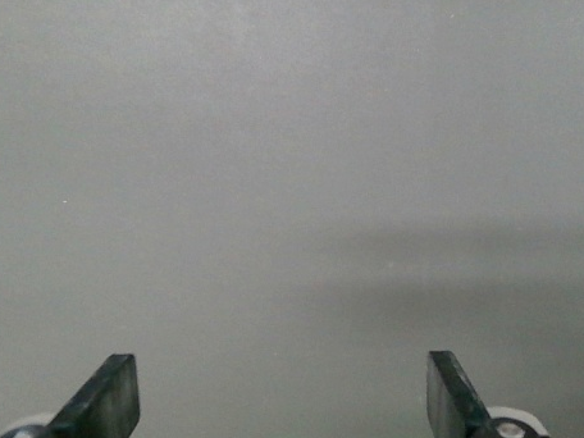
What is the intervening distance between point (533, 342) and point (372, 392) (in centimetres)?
21.1

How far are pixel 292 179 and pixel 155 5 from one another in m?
0.248

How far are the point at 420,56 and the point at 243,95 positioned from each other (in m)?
0.204

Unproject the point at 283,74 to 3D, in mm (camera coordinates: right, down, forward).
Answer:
(-9, -163, 556)

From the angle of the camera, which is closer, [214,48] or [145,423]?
[214,48]

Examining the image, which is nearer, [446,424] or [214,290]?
[446,424]

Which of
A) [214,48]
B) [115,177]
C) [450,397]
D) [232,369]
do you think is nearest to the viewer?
[450,397]

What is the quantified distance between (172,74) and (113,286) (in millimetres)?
270

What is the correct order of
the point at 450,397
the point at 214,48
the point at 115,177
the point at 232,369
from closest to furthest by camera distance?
the point at 450,397 < the point at 214,48 < the point at 115,177 < the point at 232,369

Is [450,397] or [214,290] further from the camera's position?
[214,290]

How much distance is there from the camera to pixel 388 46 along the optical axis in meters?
0.540

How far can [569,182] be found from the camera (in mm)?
559

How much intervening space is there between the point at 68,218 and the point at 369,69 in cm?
40.1

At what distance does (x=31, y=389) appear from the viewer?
67.2 cm

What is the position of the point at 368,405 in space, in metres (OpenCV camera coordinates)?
(0.098, 0.239, 0.642)

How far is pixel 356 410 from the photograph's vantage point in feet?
2.115

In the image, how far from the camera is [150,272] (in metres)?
0.623

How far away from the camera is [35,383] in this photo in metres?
0.669

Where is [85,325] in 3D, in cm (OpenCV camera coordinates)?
(-26.2, 13.5, 64.5)

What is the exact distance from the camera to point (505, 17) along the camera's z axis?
1.718 ft

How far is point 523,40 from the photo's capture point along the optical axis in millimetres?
528

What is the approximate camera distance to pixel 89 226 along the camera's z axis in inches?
24.21

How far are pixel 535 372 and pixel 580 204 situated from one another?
21.8cm
